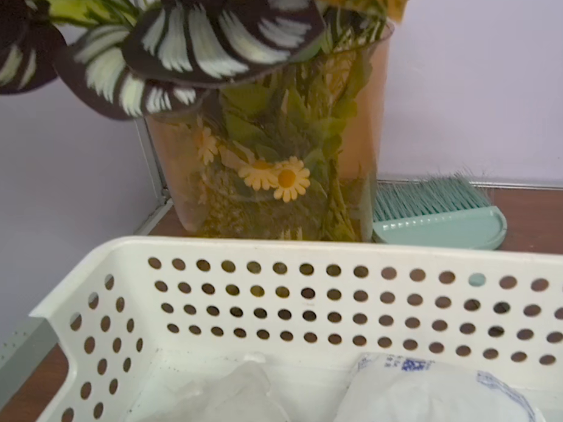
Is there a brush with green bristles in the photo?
Yes, there is a brush with green bristles in the photo.

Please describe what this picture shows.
The picture shows a white perforated basket holding pale plastic-like packages, with a translucent orange-tinted container of artificial-looking foliage and flowers and a green brush behind it.

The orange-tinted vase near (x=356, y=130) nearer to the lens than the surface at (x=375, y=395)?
No

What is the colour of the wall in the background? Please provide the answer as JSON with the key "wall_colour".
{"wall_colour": "pale lavender"}

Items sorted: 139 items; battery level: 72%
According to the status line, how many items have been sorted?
139 items

